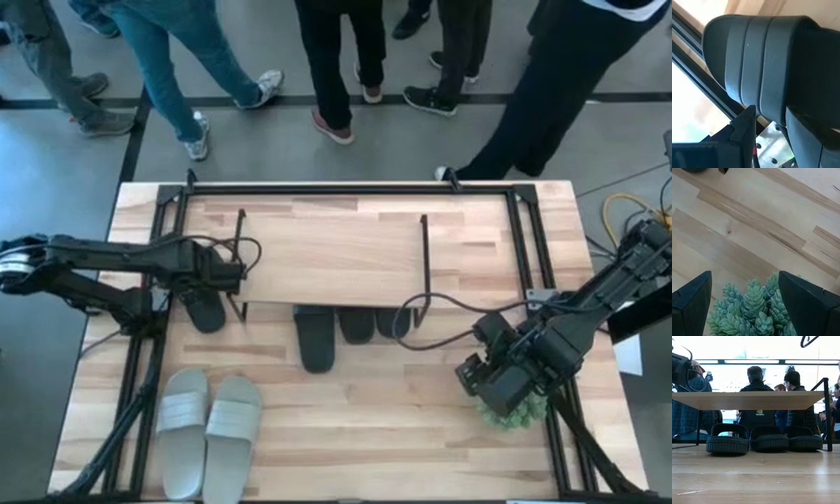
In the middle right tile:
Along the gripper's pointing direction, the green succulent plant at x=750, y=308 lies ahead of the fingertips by 14 mm.
